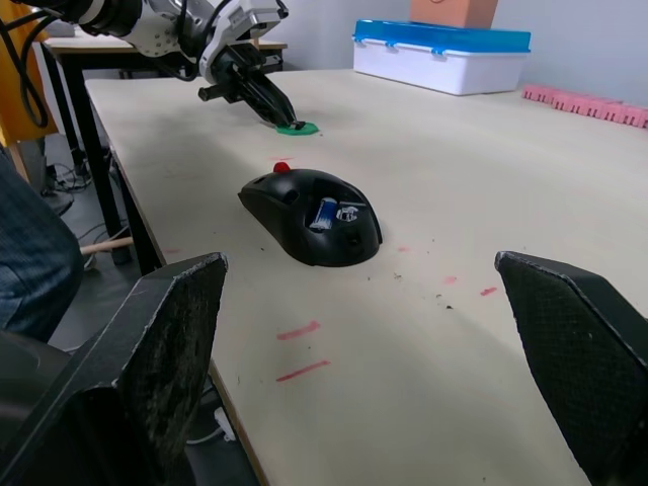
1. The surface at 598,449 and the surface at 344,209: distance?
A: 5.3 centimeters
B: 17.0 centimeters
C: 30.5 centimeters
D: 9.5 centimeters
B: 17.0 centimeters
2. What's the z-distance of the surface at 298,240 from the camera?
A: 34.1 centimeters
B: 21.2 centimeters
B: 21.2 centimeters
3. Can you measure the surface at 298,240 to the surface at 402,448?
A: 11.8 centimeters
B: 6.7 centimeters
A: 11.8 centimeters
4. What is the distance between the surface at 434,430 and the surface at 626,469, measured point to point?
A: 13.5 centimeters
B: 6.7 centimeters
B: 6.7 centimeters
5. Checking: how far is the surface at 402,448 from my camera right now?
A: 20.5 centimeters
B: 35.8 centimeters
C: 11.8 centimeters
C: 11.8 centimeters
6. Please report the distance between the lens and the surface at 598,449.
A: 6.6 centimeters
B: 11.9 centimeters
A: 6.6 centimeters
